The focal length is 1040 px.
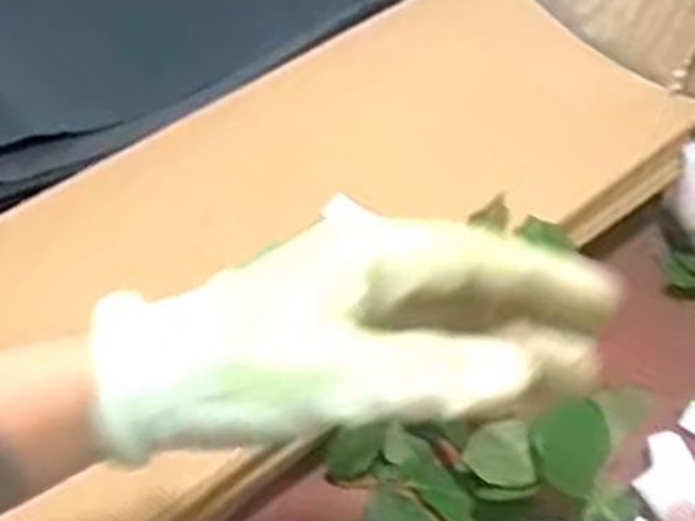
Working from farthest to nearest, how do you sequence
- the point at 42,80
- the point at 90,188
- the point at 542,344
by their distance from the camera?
the point at 42,80 > the point at 90,188 > the point at 542,344

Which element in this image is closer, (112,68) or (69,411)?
(69,411)

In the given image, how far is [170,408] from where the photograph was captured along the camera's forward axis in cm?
30.9

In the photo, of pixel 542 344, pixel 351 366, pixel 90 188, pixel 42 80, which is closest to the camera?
pixel 351 366

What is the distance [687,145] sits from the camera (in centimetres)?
75.3

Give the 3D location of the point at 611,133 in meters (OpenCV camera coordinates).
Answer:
(0.185, -0.090, 0.775)

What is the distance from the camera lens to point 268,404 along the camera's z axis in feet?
0.98

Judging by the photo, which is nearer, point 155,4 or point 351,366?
point 351,366

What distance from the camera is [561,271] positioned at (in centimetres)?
31.7

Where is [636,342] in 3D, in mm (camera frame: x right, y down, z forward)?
(212, 61, 806)

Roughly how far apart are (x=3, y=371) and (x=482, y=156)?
1.732 ft

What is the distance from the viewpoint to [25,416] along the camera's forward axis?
0.30m

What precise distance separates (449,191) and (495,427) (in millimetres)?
242

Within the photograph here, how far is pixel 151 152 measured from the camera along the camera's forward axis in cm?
67.0

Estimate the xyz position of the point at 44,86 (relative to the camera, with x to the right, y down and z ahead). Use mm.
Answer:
(-234, -135, 785)

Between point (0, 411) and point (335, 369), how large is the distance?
0.333ft

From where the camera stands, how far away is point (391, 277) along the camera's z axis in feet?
1.03

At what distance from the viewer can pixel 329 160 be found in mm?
751

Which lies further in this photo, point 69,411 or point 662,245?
point 662,245

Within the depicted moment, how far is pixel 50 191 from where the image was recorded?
62.7 centimetres

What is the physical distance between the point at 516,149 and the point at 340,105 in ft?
0.44

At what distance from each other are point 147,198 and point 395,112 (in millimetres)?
195

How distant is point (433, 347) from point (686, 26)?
546mm
